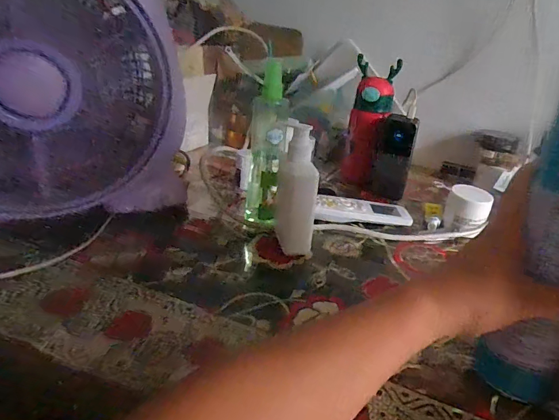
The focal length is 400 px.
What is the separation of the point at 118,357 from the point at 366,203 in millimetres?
373

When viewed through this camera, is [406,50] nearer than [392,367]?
No

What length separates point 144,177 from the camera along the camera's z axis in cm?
52.4

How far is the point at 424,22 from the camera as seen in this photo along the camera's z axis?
29.62 inches

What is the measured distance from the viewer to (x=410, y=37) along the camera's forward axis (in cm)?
77.1

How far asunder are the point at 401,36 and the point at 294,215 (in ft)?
1.729

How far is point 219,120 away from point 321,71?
23.4 centimetres

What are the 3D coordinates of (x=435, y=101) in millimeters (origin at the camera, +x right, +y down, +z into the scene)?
(318, -220, 780)

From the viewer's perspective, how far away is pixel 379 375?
0.249 metres

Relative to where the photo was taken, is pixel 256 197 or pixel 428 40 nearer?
pixel 256 197

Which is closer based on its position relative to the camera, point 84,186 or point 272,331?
point 272,331

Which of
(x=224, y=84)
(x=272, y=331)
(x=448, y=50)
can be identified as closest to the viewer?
(x=272, y=331)

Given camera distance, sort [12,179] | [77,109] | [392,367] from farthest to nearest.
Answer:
[77,109] → [12,179] → [392,367]

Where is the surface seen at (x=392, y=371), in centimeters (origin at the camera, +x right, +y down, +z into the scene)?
(7.4, 10.4, 25.3)

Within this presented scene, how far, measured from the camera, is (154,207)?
55.2 centimetres

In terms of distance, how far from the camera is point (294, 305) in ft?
1.309

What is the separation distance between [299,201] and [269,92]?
129mm

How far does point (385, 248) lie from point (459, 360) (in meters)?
0.185

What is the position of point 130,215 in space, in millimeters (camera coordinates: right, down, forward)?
(-183, 6, 527)

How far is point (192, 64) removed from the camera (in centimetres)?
78.8

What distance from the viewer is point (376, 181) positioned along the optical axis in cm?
69.0

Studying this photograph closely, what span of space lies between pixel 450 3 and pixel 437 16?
0.029m

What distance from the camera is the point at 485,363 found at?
0.327m
